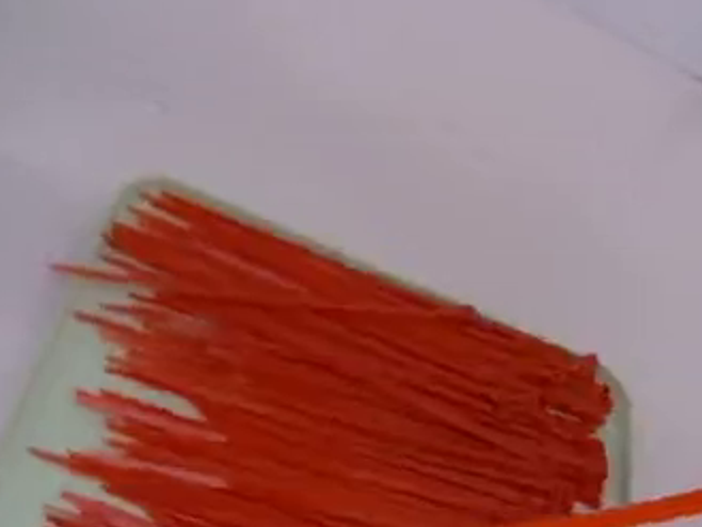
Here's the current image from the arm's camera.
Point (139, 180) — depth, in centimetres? about 52.5 centimetres
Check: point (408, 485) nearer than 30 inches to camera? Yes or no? yes
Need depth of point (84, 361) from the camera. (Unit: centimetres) about 45.2 centimetres
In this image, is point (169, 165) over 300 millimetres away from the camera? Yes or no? yes
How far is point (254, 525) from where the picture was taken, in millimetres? about 436 millimetres
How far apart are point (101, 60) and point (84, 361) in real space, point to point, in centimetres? about 21.7 centimetres
